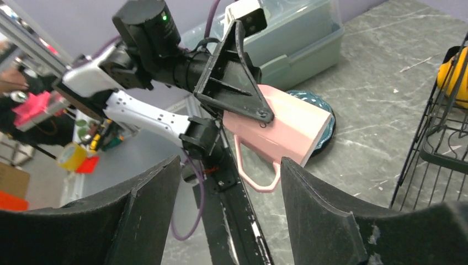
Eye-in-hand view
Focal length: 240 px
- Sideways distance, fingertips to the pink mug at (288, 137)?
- 56 mm right
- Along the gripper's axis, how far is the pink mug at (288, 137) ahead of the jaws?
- about 70 mm
